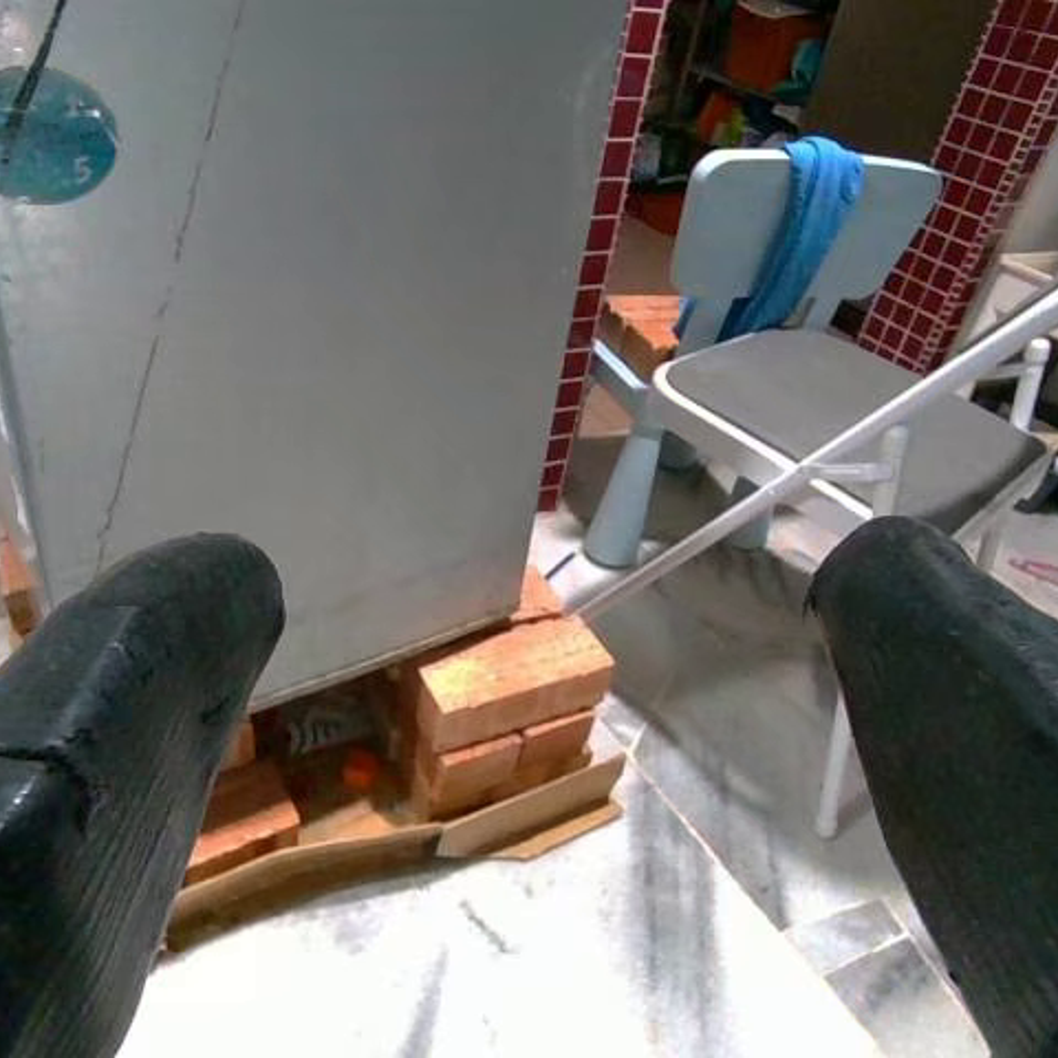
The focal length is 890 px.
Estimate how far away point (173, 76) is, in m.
0.48
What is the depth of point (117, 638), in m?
0.07
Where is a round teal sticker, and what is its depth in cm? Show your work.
Pixel: (42, 148)
Opposite edges: (38, 73), (38, 203)
Size in pixels = 203 - 73 = 130 px
Physical size: about 6.5 cm
Distance = focal length * physical size / size in pixels = 890 * 6.5 / 130 = 44.5 cm
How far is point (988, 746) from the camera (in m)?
0.07
